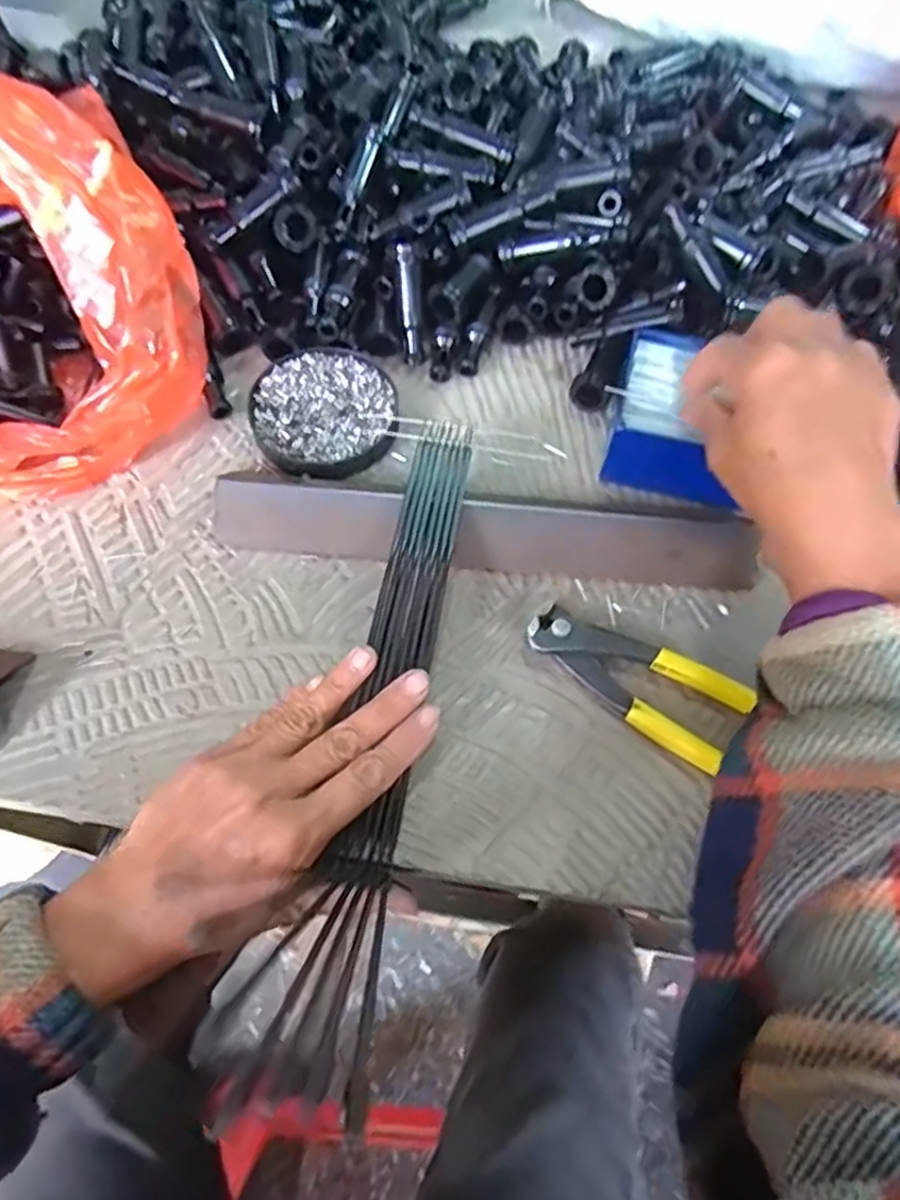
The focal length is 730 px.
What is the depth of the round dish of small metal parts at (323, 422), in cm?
41.9
